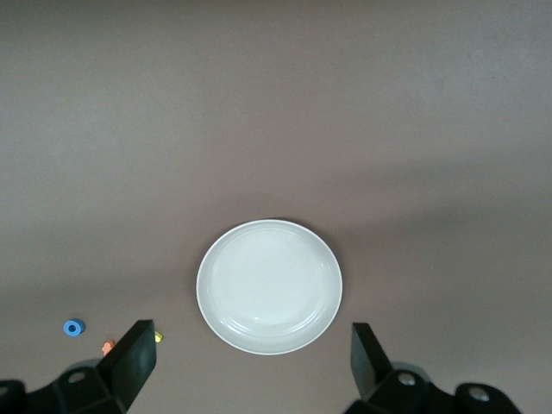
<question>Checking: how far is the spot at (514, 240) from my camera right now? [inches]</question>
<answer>18.4 inches.</answer>
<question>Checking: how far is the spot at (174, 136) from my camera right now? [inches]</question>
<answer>17.0 inches.</answer>
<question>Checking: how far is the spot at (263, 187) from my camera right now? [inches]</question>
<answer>17.6 inches.</answer>
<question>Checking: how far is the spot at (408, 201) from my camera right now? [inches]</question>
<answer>17.9 inches.</answer>
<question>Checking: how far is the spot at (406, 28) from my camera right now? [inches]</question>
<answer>16.2 inches.</answer>
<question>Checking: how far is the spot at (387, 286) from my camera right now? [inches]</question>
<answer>18.9 inches.</answer>
